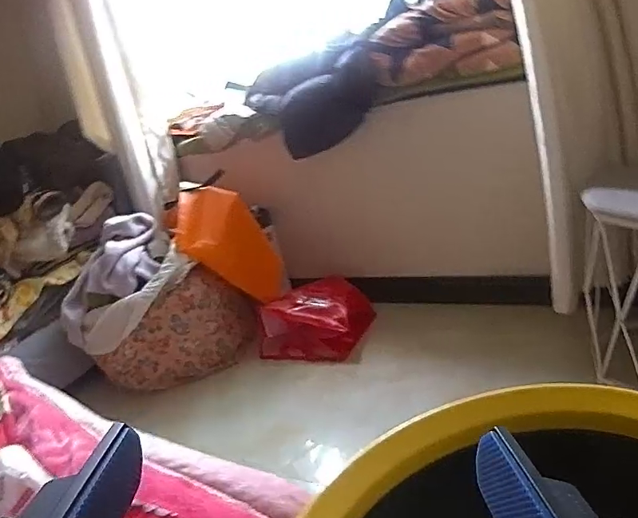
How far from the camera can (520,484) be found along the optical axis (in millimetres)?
89

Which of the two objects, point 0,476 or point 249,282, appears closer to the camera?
point 0,476

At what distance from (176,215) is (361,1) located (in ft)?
4.041

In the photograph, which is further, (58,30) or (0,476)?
(58,30)

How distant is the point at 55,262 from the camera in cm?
163.5

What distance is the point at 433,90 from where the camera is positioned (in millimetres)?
1248

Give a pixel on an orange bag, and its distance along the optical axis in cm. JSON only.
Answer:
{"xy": [232, 242], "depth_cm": 151.6}

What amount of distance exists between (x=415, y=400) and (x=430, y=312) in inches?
16.69

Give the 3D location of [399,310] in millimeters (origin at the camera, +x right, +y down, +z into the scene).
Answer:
(262, 164, 1577)

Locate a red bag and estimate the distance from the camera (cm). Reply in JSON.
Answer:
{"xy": [314, 321], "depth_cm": 145.0}

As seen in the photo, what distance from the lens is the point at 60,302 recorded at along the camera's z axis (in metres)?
1.589

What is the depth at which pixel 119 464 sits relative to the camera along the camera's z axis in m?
0.099

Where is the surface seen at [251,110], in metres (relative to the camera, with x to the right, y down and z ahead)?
(-0.235, -0.524, 1.661)

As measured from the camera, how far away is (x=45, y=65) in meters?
2.263

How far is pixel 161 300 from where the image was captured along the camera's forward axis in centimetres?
140.3

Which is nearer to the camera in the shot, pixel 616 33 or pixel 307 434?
pixel 616 33

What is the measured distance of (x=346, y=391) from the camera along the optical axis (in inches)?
49.40

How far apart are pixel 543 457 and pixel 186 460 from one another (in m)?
0.268

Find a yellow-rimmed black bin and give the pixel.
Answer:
[474, 426]

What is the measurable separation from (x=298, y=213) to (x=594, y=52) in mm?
1078

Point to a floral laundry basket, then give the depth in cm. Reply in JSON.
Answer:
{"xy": [178, 330], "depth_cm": 143.7}
